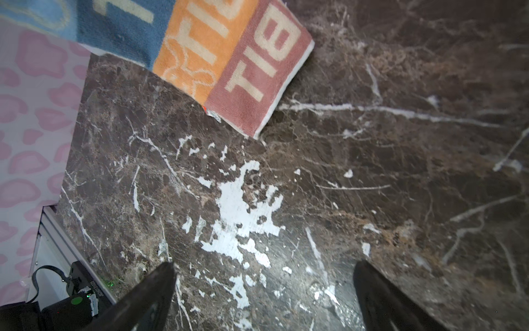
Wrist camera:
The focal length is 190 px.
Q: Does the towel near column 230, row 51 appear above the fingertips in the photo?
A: Yes.
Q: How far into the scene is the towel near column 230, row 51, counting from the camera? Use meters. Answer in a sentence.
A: The towel has a depth from the camera of 0.184 m.
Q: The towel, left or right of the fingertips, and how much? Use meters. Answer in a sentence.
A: The lateral offset of the towel from the gripper fingertips is 0.030 m to the left.
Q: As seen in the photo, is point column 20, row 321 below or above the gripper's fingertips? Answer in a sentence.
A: In the photo, point column 20, row 321 is below the gripper's fingertips.
